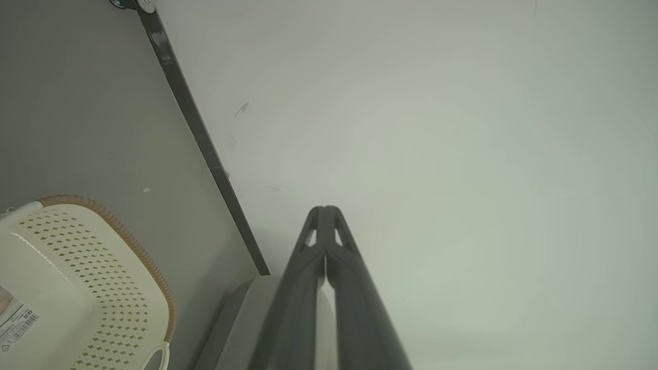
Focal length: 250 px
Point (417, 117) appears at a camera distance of 602 mm.
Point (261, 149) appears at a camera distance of 700 mm.
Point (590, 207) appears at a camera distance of 664 mm.
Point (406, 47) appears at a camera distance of 525 mm.
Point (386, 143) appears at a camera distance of 648 mm.
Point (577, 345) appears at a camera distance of 1009 mm.
